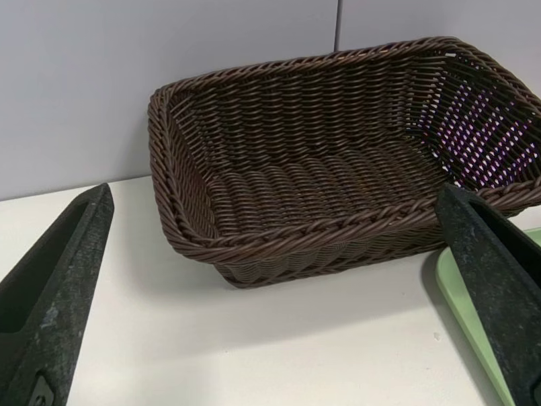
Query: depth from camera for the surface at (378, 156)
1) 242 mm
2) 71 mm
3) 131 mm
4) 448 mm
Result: 4
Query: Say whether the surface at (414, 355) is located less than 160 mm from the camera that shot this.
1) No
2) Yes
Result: 1
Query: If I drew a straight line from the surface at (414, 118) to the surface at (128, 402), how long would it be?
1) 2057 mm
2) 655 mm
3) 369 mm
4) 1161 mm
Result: 3
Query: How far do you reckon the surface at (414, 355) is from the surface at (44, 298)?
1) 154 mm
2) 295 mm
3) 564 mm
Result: 2
